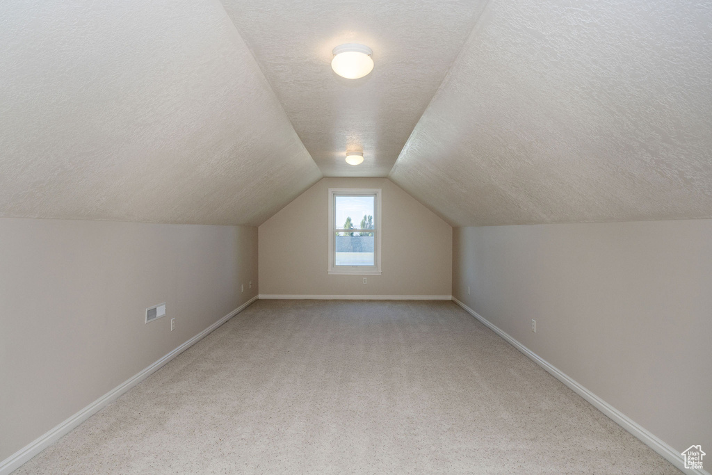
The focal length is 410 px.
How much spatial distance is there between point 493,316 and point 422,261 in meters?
2.34

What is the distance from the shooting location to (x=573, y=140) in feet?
6.90

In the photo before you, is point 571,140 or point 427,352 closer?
point 571,140

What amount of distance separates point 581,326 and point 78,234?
3502 mm

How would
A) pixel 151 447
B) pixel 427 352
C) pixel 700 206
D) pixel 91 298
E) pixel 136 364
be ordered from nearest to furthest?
1. pixel 700 206
2. pixel 151 447
3. pixel 91 298
4. pixel 136 364
5. pixel 427 352

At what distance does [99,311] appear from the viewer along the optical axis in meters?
2.78

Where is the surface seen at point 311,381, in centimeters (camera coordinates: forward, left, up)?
(331, 36, -116)

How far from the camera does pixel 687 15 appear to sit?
3.82ft

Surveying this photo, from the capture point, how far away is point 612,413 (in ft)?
8.55

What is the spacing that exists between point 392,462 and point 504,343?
2709 mm

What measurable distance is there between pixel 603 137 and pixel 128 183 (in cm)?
266

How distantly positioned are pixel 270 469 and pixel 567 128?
2.26 meters

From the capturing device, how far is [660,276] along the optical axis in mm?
2256

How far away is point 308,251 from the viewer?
7.32 m

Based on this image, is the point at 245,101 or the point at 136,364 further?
the point at 136,364

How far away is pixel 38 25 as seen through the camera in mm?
1285

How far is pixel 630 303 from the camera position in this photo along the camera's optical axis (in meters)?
2.50

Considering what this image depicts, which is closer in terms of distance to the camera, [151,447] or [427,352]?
[151,447]

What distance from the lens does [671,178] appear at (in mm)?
1854

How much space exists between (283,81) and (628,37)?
1.85 m

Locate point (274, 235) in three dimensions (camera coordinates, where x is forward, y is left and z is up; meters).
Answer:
(7.32, 1.44, 0.04)

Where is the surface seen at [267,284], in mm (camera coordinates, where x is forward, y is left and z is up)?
(7348, 1586, -833)

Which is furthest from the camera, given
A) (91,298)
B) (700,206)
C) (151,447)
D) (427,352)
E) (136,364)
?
(427,352)
